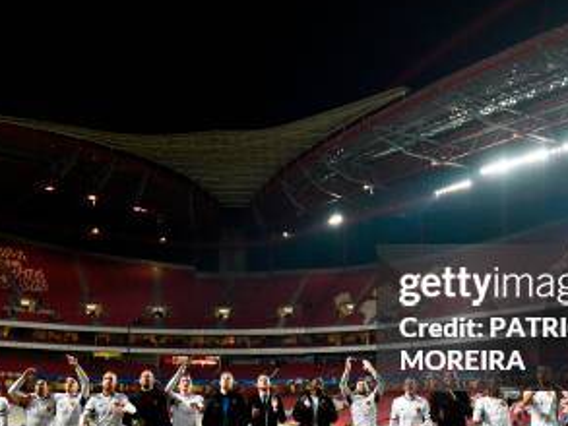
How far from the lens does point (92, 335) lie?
73456mm

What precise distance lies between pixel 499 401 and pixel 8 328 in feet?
198

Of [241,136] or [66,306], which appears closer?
[241,136]

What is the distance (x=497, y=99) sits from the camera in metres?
43.3

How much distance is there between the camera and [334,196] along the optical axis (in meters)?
63.5

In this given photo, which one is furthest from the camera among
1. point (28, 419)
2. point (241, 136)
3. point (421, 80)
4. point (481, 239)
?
point (481, 239)

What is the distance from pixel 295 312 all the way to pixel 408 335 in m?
12.8

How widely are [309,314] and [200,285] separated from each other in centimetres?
991

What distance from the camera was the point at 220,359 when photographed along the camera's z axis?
2964 inches

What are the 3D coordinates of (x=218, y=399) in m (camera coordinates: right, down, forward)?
(-1.06, 2.99, 15.36)

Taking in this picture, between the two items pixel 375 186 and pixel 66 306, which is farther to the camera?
pixel 66 306

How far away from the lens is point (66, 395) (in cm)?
1499

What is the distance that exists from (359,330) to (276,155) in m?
20.6

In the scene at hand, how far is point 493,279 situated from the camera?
60856 millimetres

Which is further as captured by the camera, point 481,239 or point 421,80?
point 481,239

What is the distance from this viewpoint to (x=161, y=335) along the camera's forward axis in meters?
74.7

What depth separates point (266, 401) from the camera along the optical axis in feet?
50.8

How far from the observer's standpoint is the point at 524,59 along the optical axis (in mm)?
37679

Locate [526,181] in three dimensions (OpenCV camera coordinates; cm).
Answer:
(1462, -194, 5782)

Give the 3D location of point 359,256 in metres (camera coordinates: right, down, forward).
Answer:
(5.99, 3.45, 76.04)

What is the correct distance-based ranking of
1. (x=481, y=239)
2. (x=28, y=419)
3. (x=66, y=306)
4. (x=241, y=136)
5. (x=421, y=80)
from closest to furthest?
(x=28, y=419) < (x=421, y=80) < (x=241, y=136) < (x=481, y=239) < (x=66, y=306)

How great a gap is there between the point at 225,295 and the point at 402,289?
16082 millimetres

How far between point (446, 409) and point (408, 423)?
0.89m
